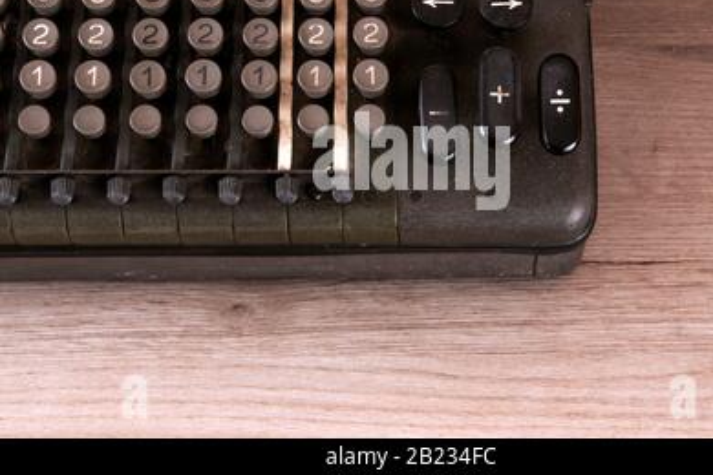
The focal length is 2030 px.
> For the log: distance between the left arrow key at (439, 4) and the right arrow key at (507, 6)?
0.9in
